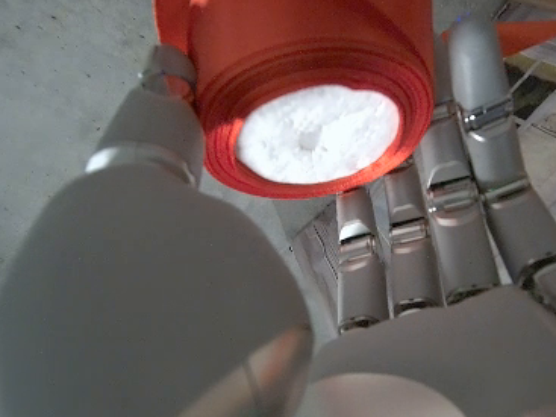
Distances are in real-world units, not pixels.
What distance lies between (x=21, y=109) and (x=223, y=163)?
0.817 metres

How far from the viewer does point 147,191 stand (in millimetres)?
62

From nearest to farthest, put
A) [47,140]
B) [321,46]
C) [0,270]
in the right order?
[321,46]
[47,140]
[0,270]

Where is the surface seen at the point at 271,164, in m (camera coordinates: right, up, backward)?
(-0.001, 0.013, -0.114)

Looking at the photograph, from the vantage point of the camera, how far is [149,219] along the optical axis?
5.8 centimetres

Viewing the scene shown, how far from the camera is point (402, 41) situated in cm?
8.6

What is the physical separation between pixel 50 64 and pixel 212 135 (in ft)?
2.547

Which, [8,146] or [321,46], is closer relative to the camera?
[321,46]

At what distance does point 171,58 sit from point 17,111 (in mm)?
823

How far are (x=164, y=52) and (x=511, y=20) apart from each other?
3.198 feet

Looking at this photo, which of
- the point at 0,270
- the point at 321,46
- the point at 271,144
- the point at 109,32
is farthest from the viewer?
the point at 0,270

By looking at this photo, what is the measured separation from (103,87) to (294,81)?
78.6 cm

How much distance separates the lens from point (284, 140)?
106 mm

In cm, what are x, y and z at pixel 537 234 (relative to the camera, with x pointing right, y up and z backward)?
(6.9, -0.6, -7.9)

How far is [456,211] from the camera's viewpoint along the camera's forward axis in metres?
0.099

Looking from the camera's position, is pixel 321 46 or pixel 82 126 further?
pixel 82 126

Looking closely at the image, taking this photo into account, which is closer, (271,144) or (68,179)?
(271,144)

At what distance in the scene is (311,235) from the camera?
103.5 centimetres

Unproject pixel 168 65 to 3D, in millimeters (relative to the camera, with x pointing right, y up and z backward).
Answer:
(-27, 33, -95)

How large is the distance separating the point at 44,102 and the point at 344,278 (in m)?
0.819

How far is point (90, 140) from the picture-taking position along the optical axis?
82.0 cm

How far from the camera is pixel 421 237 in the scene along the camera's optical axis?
11.7 centimetres

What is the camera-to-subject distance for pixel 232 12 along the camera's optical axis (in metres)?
0.093
